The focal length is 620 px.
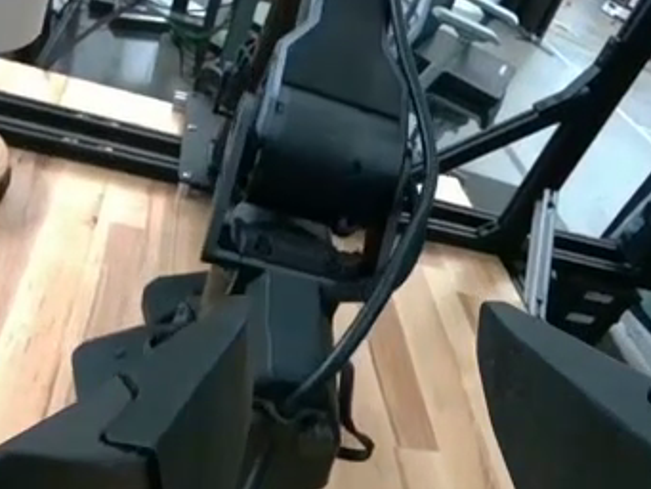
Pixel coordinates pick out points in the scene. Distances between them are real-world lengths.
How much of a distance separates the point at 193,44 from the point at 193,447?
2.844 meters

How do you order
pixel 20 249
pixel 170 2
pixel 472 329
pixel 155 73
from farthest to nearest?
pixel 170 2 → pixel 155 73 → pixel 472 329 → pixel 20 249

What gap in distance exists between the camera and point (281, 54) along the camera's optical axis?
0.251 meters

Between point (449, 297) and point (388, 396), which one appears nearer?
point (388, 396)

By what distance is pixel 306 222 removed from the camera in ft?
0.857

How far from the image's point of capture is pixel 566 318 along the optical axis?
34.50 inches

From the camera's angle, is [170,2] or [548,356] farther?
[170,2]

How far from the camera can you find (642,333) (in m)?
2.368

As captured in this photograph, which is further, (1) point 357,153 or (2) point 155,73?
(2) point 155,73

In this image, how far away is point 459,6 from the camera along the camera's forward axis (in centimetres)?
238.8

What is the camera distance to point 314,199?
25.2 cm

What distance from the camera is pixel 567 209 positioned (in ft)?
9.351

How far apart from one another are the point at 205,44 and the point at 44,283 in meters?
2.382

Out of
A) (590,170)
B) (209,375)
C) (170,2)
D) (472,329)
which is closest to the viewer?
(209,375)

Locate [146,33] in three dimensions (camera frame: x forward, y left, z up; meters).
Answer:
(2.760, 0.813, 0.956)

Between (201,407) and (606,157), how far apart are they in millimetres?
3727

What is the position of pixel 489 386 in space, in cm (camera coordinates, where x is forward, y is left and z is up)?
(10.2, -2.7, -2.3)

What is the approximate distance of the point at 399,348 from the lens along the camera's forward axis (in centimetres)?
60.4

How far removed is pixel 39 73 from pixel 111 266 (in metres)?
0.346

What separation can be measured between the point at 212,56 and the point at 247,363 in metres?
2.803

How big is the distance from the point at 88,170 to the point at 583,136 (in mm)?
545

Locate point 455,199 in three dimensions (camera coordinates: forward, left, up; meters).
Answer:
(0.893, -0.186, 0.065)

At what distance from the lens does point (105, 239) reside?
1.886 ft
